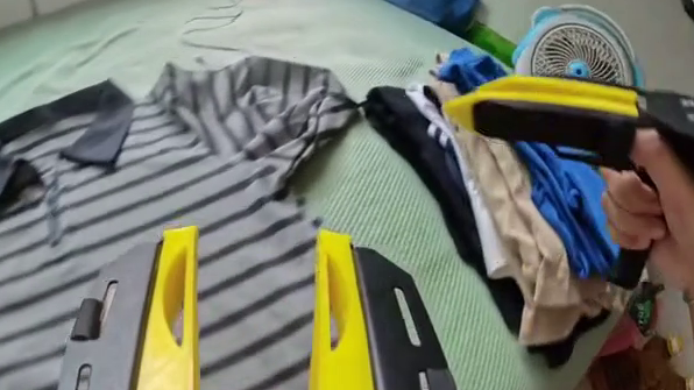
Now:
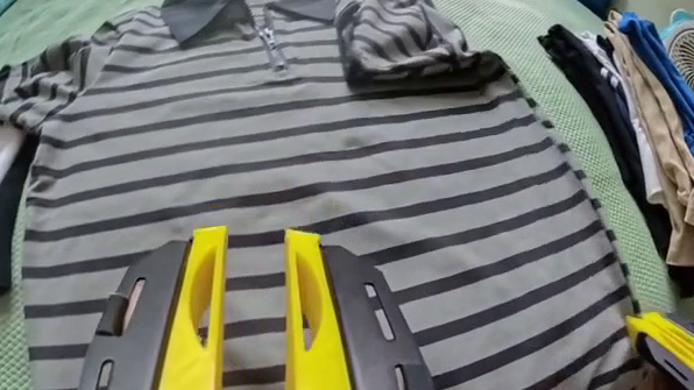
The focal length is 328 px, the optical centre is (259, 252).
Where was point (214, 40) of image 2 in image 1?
[11, 210]
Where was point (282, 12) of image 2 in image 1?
[72, 160]
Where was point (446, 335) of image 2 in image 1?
out of view
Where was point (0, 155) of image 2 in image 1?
out of view
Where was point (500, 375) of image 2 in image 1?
out of view
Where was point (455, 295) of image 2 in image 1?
out of view
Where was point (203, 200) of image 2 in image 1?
out of view
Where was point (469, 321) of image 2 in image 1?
out of view
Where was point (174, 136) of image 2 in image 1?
out of view
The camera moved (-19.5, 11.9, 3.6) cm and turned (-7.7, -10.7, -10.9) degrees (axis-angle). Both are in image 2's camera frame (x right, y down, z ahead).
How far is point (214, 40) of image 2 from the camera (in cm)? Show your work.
Match in image 1: (11, 210)
Lens distortion: too large to triangulate
Depth ≈ 39.6 cm
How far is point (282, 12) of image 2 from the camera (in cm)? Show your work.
Match in image 1: (72, 160)
Lens distortion: too large to triangulate
Depth ≈ 42.3 cm
